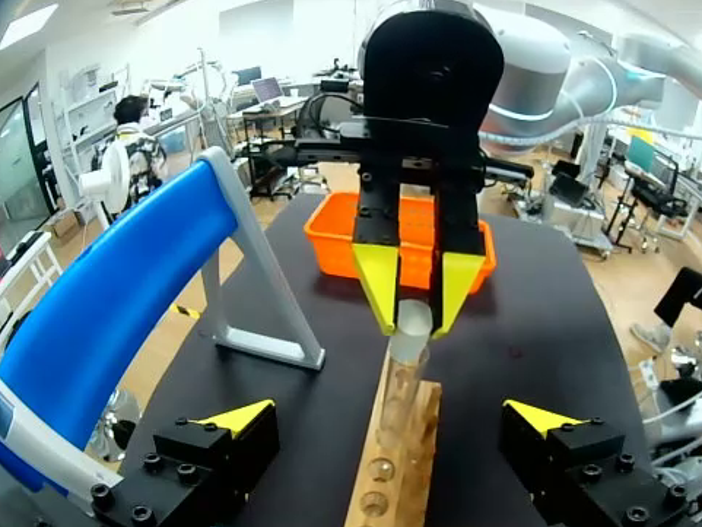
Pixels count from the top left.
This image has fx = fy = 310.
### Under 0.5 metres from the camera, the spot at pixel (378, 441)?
yes

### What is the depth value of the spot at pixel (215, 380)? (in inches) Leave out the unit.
14.4

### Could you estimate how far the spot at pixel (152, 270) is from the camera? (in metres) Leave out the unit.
0.177

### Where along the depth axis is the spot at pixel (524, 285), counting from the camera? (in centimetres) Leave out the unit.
48.8

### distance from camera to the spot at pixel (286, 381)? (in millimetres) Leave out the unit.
365

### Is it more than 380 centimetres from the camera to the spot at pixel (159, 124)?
no

